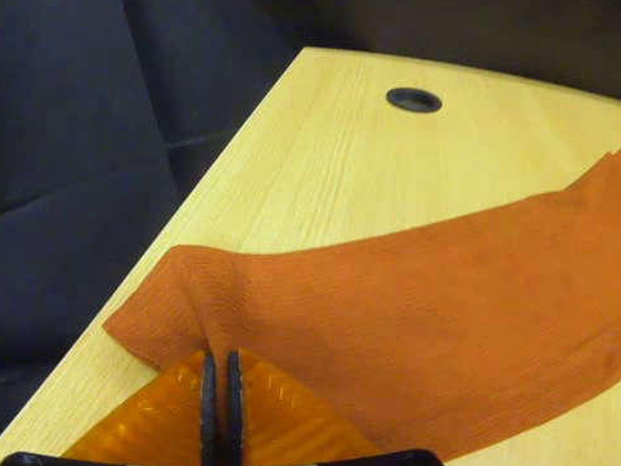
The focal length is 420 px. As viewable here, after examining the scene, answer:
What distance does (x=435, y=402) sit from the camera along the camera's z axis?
158mm

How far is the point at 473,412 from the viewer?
0.505 ft

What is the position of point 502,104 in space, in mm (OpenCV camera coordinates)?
(205, -141, 377)

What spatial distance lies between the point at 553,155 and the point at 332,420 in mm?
326

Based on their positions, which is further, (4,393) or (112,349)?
(4,393)

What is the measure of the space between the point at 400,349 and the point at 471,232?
99 mm

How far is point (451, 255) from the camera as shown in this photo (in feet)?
0.73

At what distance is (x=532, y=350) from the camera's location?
0.579 ft

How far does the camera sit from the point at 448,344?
0.18 meters

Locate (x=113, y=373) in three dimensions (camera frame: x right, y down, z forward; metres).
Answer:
(-0.082, 0.073, 0.157)

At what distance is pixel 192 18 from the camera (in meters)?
0.43

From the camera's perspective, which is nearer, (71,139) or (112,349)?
(112,349)

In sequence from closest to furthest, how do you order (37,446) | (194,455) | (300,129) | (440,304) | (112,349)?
(194,455) < (37,446) < (112,349) < (440,304) < (300,129)

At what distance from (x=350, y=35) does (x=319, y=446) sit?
487 mm

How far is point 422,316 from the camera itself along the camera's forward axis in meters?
0.19

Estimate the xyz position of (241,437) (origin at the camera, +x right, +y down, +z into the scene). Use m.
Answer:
(-0.015, 0.060, 0.093)

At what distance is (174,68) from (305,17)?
0.19 meters

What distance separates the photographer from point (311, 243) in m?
0.23

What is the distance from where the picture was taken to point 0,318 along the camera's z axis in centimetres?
45.7

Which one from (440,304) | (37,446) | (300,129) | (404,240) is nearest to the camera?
(37,446)

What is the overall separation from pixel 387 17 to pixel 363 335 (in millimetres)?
411

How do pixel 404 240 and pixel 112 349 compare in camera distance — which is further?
pixel 404 240

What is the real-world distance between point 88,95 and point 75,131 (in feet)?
0.18
